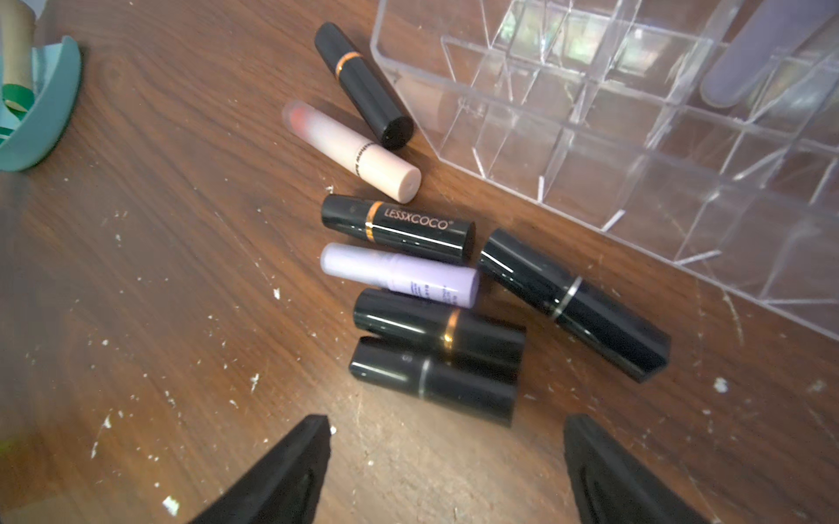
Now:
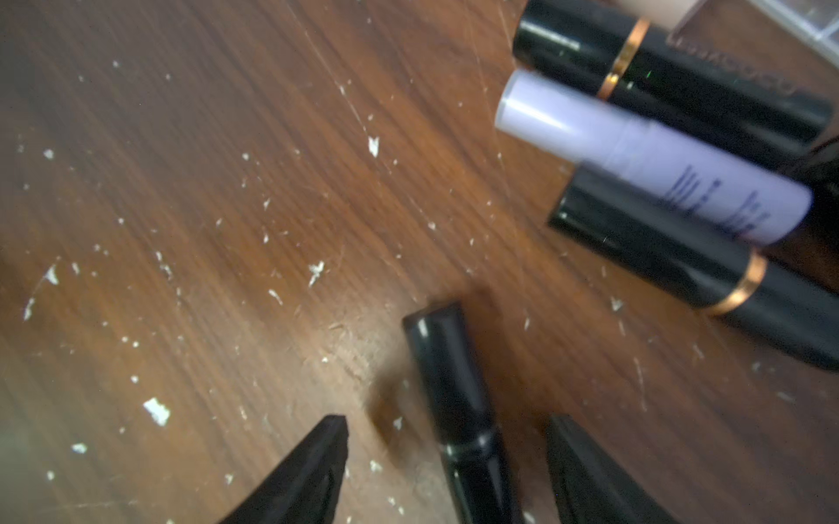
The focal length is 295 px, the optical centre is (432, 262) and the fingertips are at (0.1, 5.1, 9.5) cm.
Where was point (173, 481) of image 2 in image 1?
out of view
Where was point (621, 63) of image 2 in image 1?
[368, 228]
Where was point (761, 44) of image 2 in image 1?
[461, 187]
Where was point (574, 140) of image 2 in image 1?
[361, 272]
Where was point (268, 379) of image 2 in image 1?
[235, 463]
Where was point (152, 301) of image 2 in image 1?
[165, 425]
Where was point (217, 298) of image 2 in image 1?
[201, 413]
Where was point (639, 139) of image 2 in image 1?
[387, 266]
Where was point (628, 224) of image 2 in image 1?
[387, 311]
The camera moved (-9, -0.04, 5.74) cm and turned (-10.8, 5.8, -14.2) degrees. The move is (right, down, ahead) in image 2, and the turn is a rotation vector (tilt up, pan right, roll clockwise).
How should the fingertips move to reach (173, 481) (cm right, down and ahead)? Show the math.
Same point in image 1: out of view, so can't triangulate
Estimated depth ~ 12.7 cm
Right of the camera ~ -11.3 cm
Down from the camera ~ 8.8 cm
From the fingertips = (right, down, depth) - fingertips = (-11.3, 8.8, 12.7) - (0.1, 5.1, 9.5) = (-11.4, 3.7, 3.2) cm
Between the fingers? no
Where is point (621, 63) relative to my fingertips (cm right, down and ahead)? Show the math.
Same point in image 1: (368, 228)
Lens distortion: small
Without the rotation = (368, 228) rotated by (10.8, -5.8, 14.2) degrees = (351, 149)
Disparity in x = 351 - 621 = -270 px
Pixels from centre = 351 - 432 = -81 px
Depth = (focal length * move right - pixels from centre * move ahead) / disparity = (295 * (-9) - (-81) * 5.74) / (-270) = (-2655 - (-464.94)) / (-270) = -2190.06 / (-270) = 8.1 cm
Right of the camera ~ 5.2 cm
Down from the camera ~ -5.2 cm
From the fingertips = (right, down, depth) - fingertips = (5.2, -5.2, 8.1) - (0.1, 5.1, 9.5) = (5.1, -10.3, -1.4) cm
Between the fingers? no
